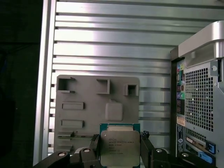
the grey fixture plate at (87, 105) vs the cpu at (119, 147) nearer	the cpu
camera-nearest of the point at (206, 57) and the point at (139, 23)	the point at (206, 57)
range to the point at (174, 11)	15.1 inches
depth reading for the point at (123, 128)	6.1 inches
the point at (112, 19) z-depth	15.1 inches
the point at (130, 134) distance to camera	5.9 inches
